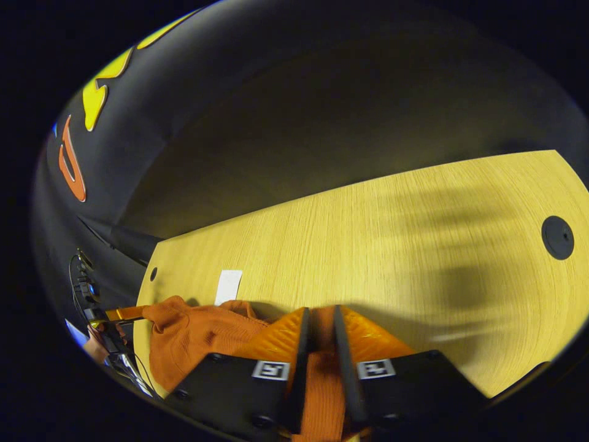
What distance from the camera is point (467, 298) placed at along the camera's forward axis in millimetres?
103

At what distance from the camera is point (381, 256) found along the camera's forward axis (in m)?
0.174

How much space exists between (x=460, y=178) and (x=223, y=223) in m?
0.395

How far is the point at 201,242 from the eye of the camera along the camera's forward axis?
0.381 m

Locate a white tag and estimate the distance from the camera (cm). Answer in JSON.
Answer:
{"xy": [227, 286], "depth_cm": 26.4}

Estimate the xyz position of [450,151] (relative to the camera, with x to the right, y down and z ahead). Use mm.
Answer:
(181, -98, 166)

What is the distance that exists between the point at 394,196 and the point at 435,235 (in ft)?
0.245

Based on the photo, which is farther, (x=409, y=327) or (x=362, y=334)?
(x=409, y=327)

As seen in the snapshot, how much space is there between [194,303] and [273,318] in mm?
184

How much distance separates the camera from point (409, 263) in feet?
0.503

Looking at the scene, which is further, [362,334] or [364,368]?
[362,334]

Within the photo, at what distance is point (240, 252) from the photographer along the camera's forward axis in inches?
11.49

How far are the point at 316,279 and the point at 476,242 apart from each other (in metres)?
0.170

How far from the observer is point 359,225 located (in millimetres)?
210

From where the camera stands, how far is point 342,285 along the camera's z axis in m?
0.178

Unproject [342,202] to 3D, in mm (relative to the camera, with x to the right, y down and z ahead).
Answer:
(60, -26, 242)

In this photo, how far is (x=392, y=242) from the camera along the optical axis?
0.175 m
